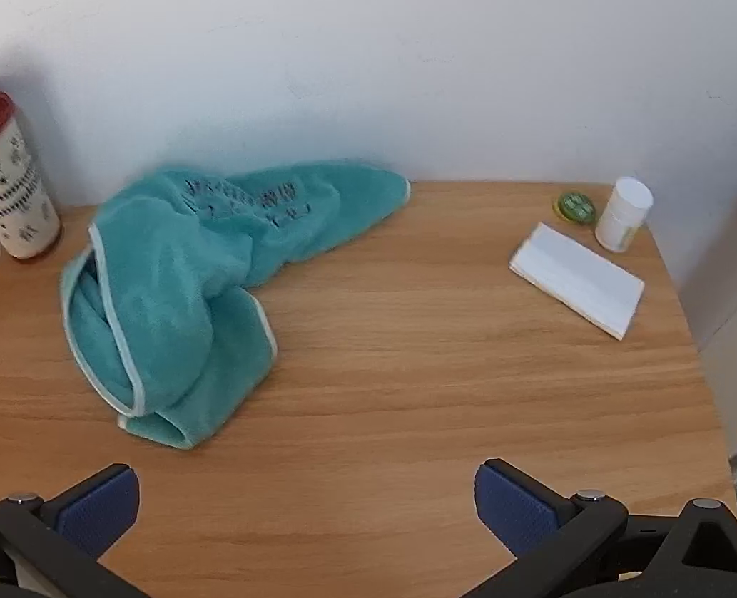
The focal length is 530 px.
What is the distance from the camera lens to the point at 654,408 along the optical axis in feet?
1.344

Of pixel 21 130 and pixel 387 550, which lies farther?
pixel 21 130

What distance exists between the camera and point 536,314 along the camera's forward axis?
0.455 m

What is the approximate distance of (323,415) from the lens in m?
0.392

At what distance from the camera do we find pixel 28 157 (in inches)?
16.34

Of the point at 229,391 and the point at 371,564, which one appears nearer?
the point at 371,564

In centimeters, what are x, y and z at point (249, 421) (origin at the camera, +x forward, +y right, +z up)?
(38.6, -8.8, -9.1)

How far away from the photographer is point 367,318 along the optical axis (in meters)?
0.444

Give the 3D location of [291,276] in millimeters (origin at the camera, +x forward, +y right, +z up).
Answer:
(466, -67, 20)

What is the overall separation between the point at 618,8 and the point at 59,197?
1.892 feet

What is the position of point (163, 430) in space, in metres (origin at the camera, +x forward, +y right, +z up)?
(0.369, -0.151, -0.097)

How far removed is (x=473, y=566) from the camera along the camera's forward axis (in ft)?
1.083

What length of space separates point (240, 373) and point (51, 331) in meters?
0.191

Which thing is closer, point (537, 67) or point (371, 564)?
point (371, 564)

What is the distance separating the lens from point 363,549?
1.103 ft

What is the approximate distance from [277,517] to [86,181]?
388 mm

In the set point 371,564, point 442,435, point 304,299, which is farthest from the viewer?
point 304,299

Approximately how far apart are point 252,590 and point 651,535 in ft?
0.997

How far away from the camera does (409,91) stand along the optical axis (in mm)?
449

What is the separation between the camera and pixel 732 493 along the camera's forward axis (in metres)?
0.366

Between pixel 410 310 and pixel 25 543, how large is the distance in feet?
1.304

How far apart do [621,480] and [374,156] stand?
366mm

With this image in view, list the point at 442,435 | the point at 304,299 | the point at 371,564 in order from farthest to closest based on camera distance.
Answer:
the point at 304,299 > the point at 442,435 > the point at 371,564
